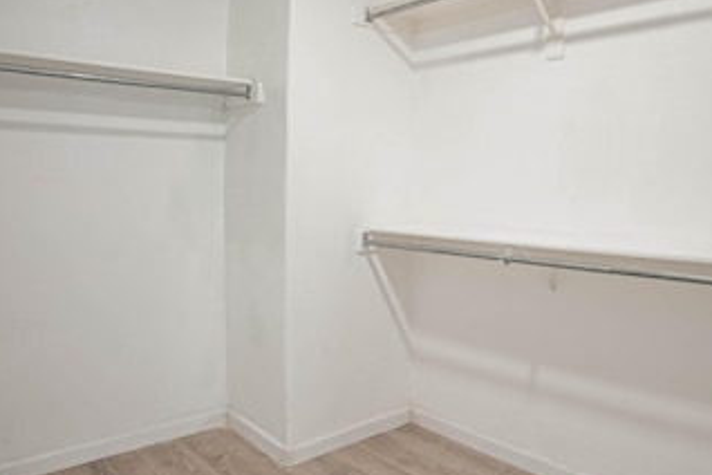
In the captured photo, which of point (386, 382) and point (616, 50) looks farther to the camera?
point (386, 382)

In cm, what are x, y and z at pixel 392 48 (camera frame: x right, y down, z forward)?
(21, -99, 296)

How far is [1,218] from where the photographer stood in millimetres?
2688

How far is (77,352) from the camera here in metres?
2.90

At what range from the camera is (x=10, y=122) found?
2.66 m

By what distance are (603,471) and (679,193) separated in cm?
116

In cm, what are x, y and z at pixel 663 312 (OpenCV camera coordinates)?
(114, 28, 200)

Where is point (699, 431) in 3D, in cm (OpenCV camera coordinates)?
(123, 69, 192)

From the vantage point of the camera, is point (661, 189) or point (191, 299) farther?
point (191, 299)

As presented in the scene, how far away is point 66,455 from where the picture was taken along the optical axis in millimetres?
2895

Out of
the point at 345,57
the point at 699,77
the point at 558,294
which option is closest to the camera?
the point at 699,77

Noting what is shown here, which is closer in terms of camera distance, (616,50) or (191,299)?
(616,50)

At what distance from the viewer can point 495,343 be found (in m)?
2.69

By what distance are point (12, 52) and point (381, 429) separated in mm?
2286

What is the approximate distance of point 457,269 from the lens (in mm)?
2851

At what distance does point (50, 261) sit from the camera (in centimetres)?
280

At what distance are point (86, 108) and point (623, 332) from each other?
2503 mm

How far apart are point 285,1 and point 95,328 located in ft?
5.66

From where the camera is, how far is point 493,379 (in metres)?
2.71

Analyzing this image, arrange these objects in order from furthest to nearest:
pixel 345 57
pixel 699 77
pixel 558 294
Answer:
pixel 345 57 → pixel 558 294 → pixel 699 77

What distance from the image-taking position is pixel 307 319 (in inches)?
111

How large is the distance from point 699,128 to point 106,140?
2.53 m

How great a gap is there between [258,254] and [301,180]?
1.48ft
